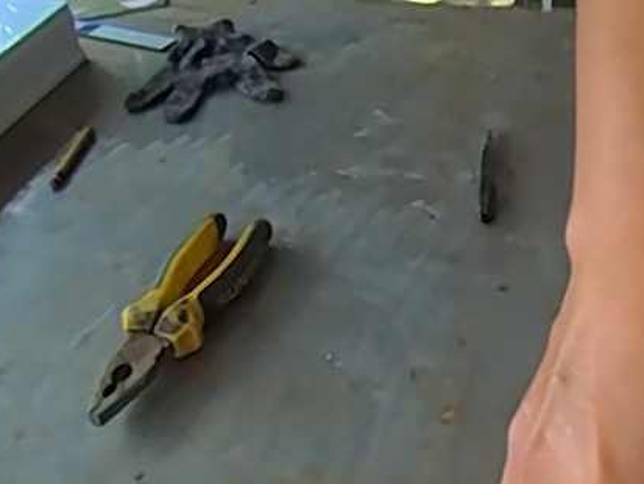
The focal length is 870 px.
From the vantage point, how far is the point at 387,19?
93.9 centimetres

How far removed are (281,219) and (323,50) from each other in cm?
30.2

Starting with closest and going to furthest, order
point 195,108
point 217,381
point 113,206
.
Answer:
point 217,381, point 113,206, point 195,108

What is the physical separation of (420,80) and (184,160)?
9.23 inches

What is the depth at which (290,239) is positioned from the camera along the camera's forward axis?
63.3 cm

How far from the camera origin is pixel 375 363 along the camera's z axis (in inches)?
20.66

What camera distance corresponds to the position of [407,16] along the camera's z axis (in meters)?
0.934

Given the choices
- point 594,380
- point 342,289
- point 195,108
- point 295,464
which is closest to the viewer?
point 594,380

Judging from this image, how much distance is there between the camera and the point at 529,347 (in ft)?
1.689

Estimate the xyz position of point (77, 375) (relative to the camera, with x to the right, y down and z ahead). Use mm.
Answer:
(-152, 83, 548)

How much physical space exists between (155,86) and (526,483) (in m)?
0.618

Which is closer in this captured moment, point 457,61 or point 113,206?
point 113,206

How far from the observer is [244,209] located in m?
0.664

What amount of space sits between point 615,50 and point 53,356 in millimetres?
388

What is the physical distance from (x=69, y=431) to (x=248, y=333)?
0.401 feet

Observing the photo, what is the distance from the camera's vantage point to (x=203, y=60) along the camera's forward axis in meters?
0.870

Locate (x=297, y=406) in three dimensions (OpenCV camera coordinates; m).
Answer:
(-0.014, 0.095, 0.502)

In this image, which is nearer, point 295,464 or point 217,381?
point 295,464

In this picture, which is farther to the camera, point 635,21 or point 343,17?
point 343,17

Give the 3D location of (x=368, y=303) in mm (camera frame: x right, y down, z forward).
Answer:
(31, 40, 567)

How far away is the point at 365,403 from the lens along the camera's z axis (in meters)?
0.500

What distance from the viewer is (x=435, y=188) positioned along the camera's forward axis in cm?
66.9

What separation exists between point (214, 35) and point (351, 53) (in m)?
0.146
